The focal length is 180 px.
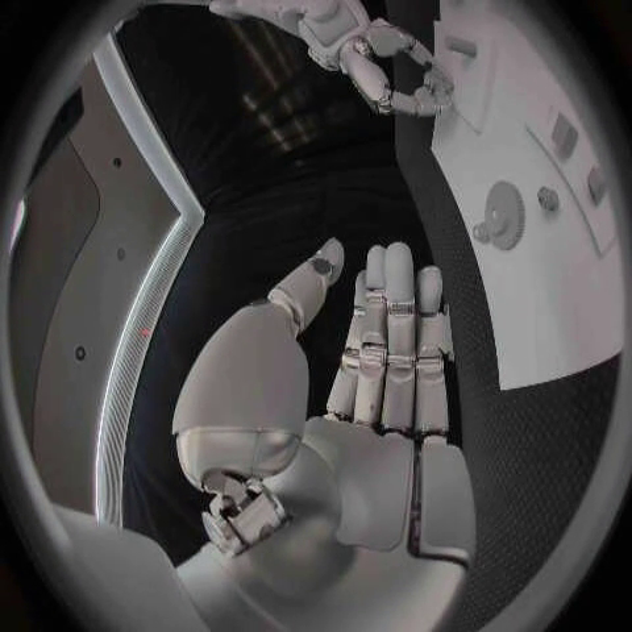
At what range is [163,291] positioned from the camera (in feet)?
4.27

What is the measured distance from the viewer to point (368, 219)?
0.86 metres

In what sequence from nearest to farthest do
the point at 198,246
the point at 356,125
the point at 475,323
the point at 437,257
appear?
the point at 475,323
the point at 437,257
the point at 356,125
the point at 198,246

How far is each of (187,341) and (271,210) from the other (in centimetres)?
92.6

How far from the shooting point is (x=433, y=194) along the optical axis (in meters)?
0.29

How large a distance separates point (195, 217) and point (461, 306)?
2.07 metres

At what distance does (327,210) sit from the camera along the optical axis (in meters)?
0.97

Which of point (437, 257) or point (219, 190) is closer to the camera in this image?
point (437, 257)

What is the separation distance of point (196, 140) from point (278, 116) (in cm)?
59.0

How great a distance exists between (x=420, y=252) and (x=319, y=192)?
69.4 centimetres

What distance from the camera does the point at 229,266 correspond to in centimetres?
110.5

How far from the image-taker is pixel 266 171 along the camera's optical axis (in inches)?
48.35

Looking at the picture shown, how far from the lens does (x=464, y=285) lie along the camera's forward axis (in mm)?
236

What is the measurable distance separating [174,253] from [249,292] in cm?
112.8

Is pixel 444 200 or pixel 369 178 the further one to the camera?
pixel 369 178

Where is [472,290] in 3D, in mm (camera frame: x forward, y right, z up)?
(214, 233, 32)

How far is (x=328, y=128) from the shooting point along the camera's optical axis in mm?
893

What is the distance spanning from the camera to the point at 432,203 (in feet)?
1.00

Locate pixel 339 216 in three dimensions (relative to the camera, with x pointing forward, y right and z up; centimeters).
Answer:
(92.8, 11.3, 44.0)

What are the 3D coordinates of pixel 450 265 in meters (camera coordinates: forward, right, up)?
(0.273, 0.243, 0.076)

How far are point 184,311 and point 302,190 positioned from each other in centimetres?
111.0

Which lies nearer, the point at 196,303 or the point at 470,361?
the point at 470,361

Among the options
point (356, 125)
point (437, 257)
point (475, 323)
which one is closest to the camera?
point (475, 323)
